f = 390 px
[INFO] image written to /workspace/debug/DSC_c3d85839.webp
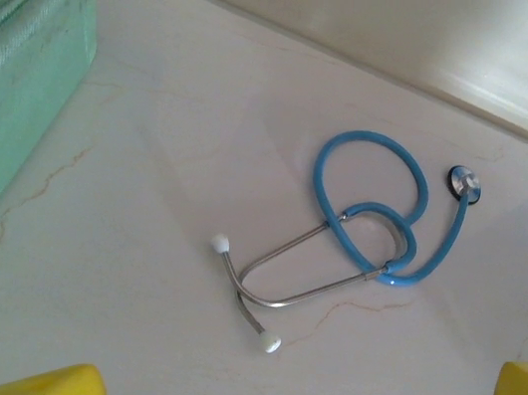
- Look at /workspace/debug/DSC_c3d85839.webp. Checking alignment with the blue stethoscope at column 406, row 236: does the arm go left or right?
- Right
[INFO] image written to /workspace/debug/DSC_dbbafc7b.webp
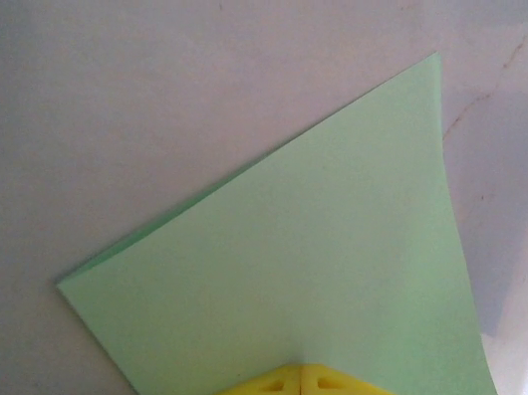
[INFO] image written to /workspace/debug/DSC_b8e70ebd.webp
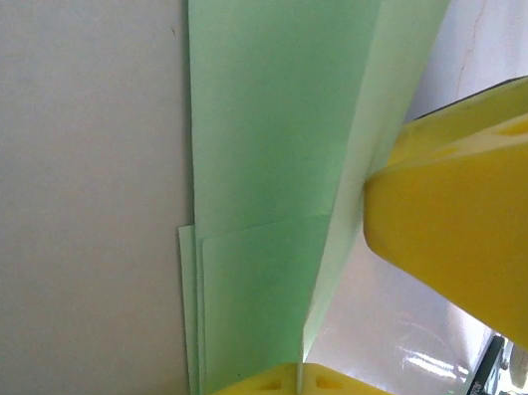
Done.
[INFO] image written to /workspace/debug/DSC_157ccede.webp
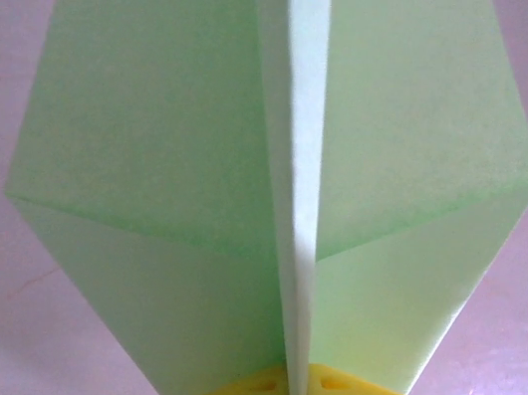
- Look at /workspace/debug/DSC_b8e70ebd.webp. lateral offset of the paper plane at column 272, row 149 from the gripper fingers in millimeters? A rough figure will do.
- 7 mm left
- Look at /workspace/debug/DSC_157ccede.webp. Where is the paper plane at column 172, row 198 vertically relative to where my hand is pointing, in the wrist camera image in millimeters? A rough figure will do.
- 47 mm up
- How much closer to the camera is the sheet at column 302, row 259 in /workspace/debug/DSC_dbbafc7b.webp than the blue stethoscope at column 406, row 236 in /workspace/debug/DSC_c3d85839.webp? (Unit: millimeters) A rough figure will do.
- 265 mm
